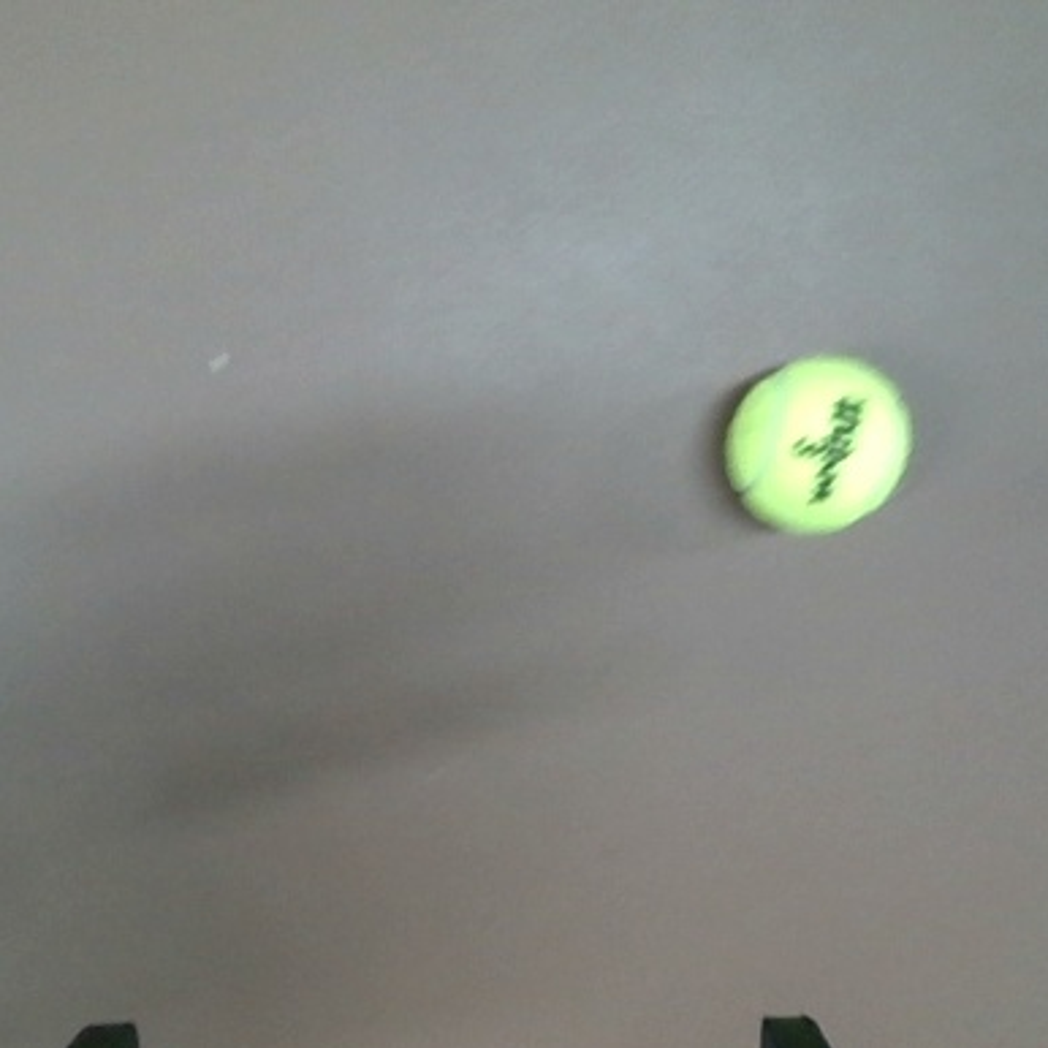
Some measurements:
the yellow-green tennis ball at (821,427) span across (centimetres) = 7.0
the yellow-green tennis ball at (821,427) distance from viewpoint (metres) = 0.390
